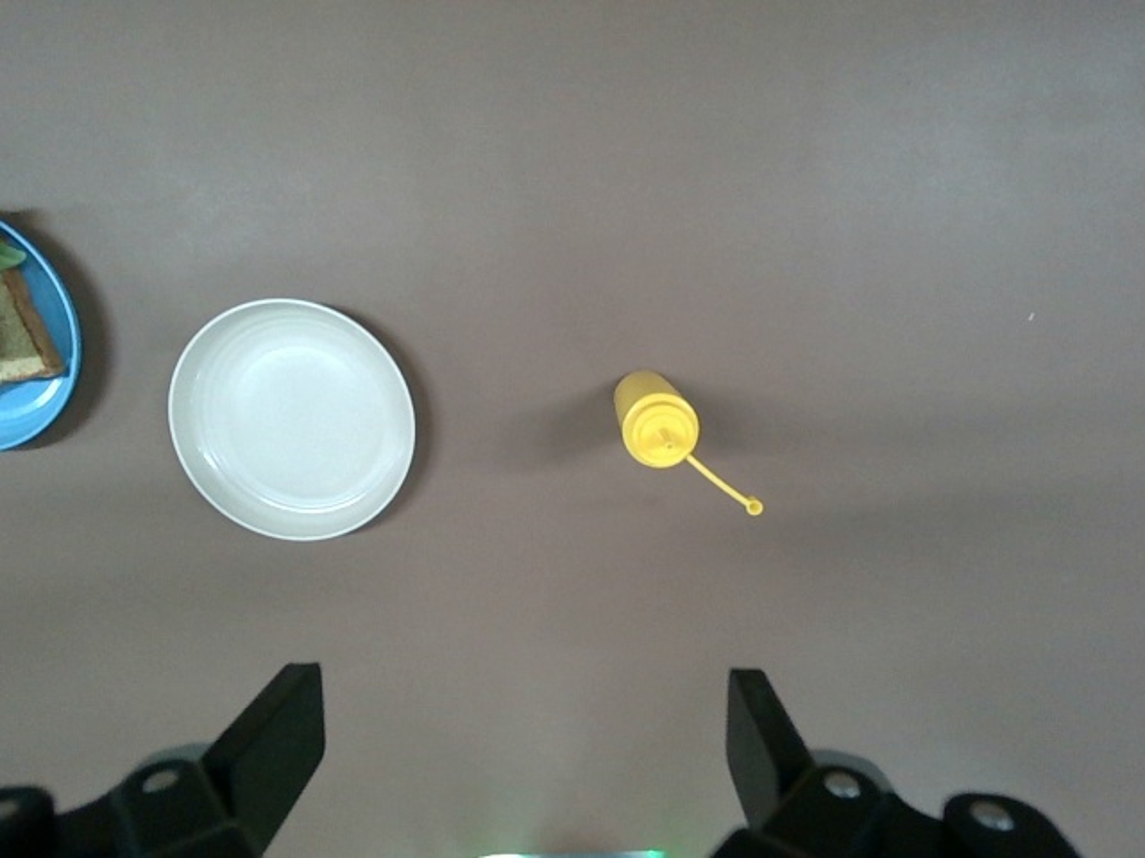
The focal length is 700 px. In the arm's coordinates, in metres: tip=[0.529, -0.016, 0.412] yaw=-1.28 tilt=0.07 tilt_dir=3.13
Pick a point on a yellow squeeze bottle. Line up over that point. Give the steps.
Yellow squeeze bottle: pixel (657, 420)
Spot straight below the gripper: (570, 411)
Offset right in the picture: about 0.058 m
Offset up in the picture: about 0.015 m
Picture right, in the arm's axes = (cos(yaw), sin(yaw)) = (cos(-1.28), sin(-1.28)) = (0.287, -0.958)
Picture up, in the arm's axes = (-sin(yaw), cos(yaw)) = (0.958, 0.287)
Move = offset right * picture right + offset up * picture up = 0.058 * (0.287, -0.958) + 0.015 * (0.958, 0.287) = (0.031, -0.051) m
New position = tip + move = (0.529, -0.016) + (0.031, -0.051) = (0.560, -0.067) m
Length of the move = sqrt(0.031^2 + (-0.051)^2) = 0.060 m
Lined up before the move (within 0.02 m)? 0.060 >= 0.02, so no
